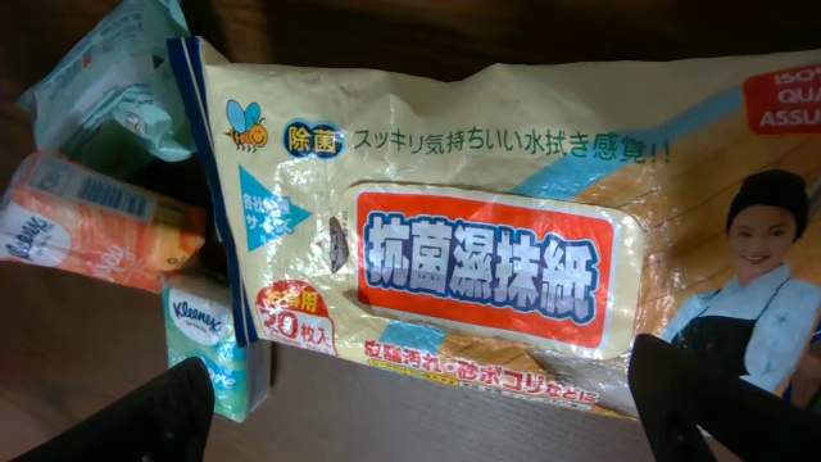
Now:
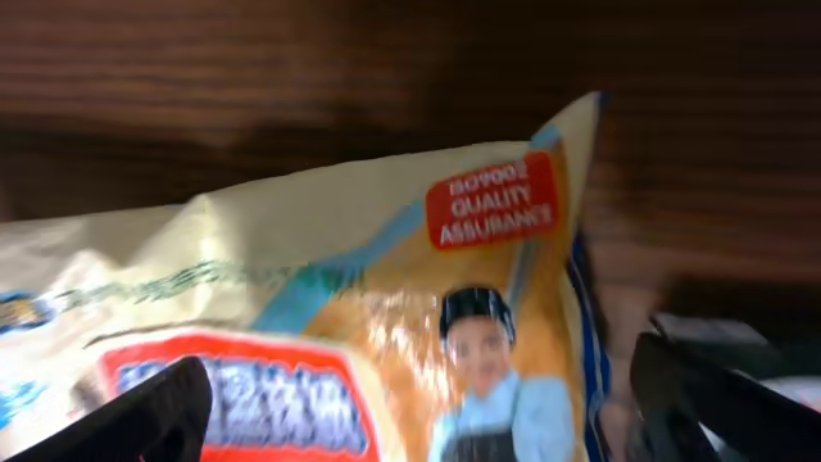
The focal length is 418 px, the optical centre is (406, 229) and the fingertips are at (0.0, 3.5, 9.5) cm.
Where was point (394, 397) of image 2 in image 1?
[650, 269]
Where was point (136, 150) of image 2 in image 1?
[403, 29]
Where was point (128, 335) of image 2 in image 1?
[390, 182]
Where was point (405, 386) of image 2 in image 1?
[667, 261]
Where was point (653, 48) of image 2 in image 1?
out of view
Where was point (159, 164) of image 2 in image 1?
[421, 45]
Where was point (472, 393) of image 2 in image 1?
[735, 279]
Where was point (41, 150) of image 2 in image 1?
[315, 19]
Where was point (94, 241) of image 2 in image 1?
[394, 92]
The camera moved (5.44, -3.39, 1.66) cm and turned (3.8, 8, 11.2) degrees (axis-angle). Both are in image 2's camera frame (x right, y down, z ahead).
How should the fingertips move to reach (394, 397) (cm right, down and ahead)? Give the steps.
Same point in image 1: (650, 269)
Lens distortion: small
Without the rotation = (650, 269) rotated by (-3.8, -8, -11.2) degrees = (584, 254)
Parallax in x = 584 - 394 = 190 px
Pixels from centre = 584 - 406 = 178 px
Depth = (focal length * move right - pixels from centre * move ahead) / parallax = (418 * 5.44 - 178 * 1.66) / 190 = (2273.92 - 295.48) / 190 = 1978.44 / 190 = 10.4 cm
Right of the camera = (x - centre x) * depth / focal length = (394 - 406) * 10.4 / 418 = -0.3 cm
Down from the camera = (y - centre y) * depth / focal length = (397 - 229) * 10.4 / 418 = 4.2 cm
Offset = (right, down, depth) - fingertips = (-0.3, 4.2, 10.4) - (0.0, 3.5, 9.5) = (-0.3, 0.7, 0.9) cm
Would closing now pinch that exact spot? maybe
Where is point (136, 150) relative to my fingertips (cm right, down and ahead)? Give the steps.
Same point in image 1: (403, 29)
Lens distortion: small
Without the rotation = (403, 29) rotated by (-3.8, -8, -11.2) degrees = (310, 69)
Parallax in x = 310 - 136 = 174 px
Pixels from centre = 310 - 406 = -96 px
Depth = (focal length * move right - pixels from centre * move ahead) / parallax = (418 * 5.44 - (-96) * 1.66) / 174 = (2273.92 - (-159.36)) / 174 = 2433.28 / 174 = 14.0 cm
Right of the camera ~ -9.2 cm
Down from the camera ~ -2.7 cm
Offset = (right, down, depth) - fingertips = (-9.2, -2.7, 14.0) - (0.0, 3.5, 9.5) = (-9.2, -6.2, 4.5) cm
Would closing now pinch that exact spot? no
